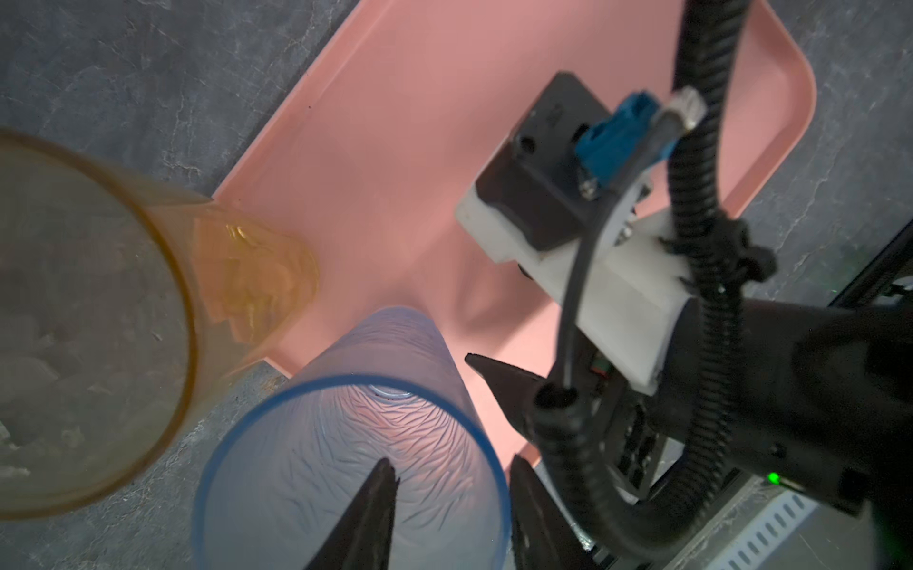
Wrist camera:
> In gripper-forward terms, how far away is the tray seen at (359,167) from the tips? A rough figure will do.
roughly 16 cm
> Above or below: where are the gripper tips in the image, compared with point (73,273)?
below
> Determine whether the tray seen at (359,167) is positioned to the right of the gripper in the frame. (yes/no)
no
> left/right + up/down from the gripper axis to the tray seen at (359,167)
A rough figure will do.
6 cm to the left and 6 cm up
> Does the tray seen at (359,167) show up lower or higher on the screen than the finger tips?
higher
